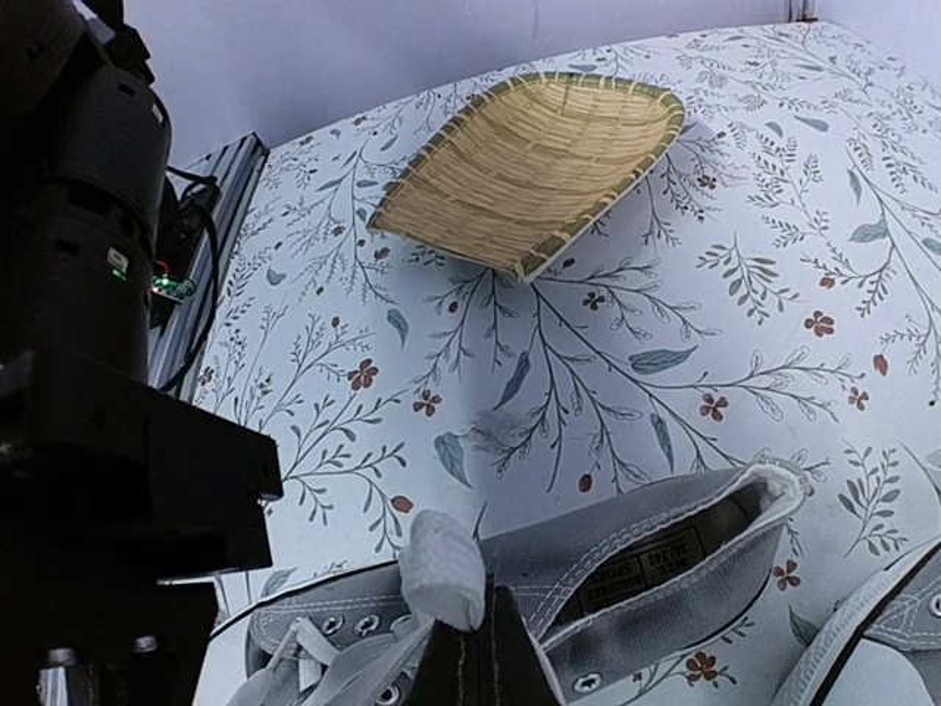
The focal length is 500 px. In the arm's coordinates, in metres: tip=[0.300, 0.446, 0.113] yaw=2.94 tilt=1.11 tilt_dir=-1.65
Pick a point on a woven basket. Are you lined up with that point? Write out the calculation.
Woven basket: pixel (544, 150)
Spot straight below the gripper: (545, 638)
Error right in the image ≈ 0.034 m
Error up in the image ≈ 0.310 m
Image right, in the arm's axes = (cos(yaw), sin(yaw)) = (cos(2.94), sin(2.94)) = (-0.980, 0.200)
Image up, in the arm's axes = (-sin(yaw), cos(yaw)) = (-0.200, -0.980)
Move = error right · image right + error up · image up = 0.034 · (-0.980, 0.200) + 0.310 · (-0.200, -0.980) = (-0.095, -0.297) m
Goal = tip + move = (0.300, 0.446) + (-0.095, -0.297) = (0.205, 0.149) m
Length of the move = √((-0.095)² + (-0.297)²) = 0.312 m
Lined up (within 0.02 m)? 0.312 ≥ 0.02, so no
